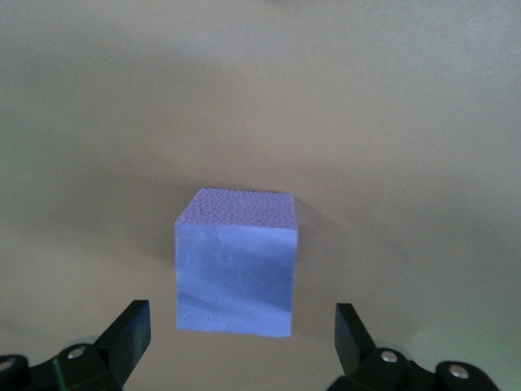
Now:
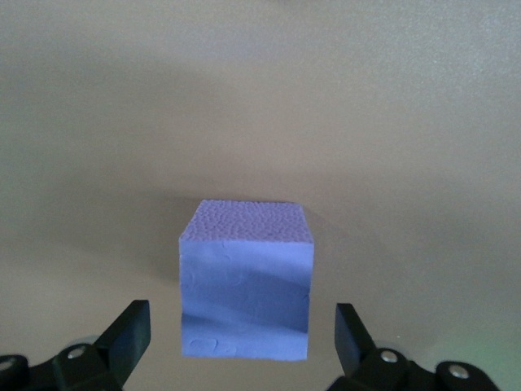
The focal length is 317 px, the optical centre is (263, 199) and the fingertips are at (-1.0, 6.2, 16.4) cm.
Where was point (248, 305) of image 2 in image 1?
[237, 284]
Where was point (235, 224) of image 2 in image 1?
[228, 211]
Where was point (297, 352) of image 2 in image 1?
[281, 329]
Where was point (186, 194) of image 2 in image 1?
[187, 182]
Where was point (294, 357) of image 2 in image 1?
[278, 333]
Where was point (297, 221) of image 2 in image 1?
[286, 210]
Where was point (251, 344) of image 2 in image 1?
[239, 320]
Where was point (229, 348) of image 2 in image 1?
[220, 323]
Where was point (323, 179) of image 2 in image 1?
[315, 172]
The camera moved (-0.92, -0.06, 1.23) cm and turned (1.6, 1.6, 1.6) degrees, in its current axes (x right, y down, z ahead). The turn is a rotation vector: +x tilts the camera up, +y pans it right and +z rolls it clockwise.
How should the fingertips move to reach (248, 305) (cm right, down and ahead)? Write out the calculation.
Same point in image 1: (237, 284)
Lens distortion: small
Corrected for the turn = (237, 284) rotated by (-1.6, -1.6, -1.6) degrees = (230, 295)
Parallax in x = 230 - 248 = -18 px
Pixels from centre = 230 - 263 = -33 px
Depth = (focal length × move right - pixels from centre × move ahead) / parallax = (317 × (-0.92) - (-33) × 1.23) / (-18) = (-291.64 - (-40.59)) / (-18) = -251.05 / (-18) = 13.9 cm
Right of the camera = (x - centre x) × depth / focal length = (248 - 263) × 13.9 / 317 = -0.7 cm
Down from the camera = (y - centre y) × depth / focal length = (305 - 199) × 13.9 / 317 = 4.6 cm
Offset = (right, down, depth) - fingertips = (-0.7, 4.6, 13.9) - (-1.0, 6.2, 16.4) = (0.3, -1.6, -2.5) cm
Between the fingers? maybe
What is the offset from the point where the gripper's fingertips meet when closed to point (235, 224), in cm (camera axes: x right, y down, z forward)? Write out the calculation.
Same point in image 1: (228, 211)
Lens distortion: small
Corrected for the turn = (228, 211) rotated by (-1.6, -1.6, -1.6) degrees = (219, 221)
Parallax in x = 219 - 235 = -16 px
Pixels from centre = 219 - 263 = -44 px
Depth = (focal length × move right - pixels from centre × move ahead) / parallax = (317 × (-0.92) - (-44) × 1.23) / (-16) = (-291.64 - (-54.12)) / (-16) = -237.52 / (-16) = 14.8 cm
Right of the camera = (x - centre x) × depth / focal length = (235 - 263) × 14.8 / 317 = -1.3 cm
Down from the camera = (y - centre y) × depth / focal length = (224 - 199) × 14.8 / 317 = 1.2 cm
Offset = (right, down, depth) - fingertips = (-1.3, 1.2, 14.8) - (-1.0, 6.2, 16.4) = (-0.3, -5.0, -1.6) cm
Between the fingers? no
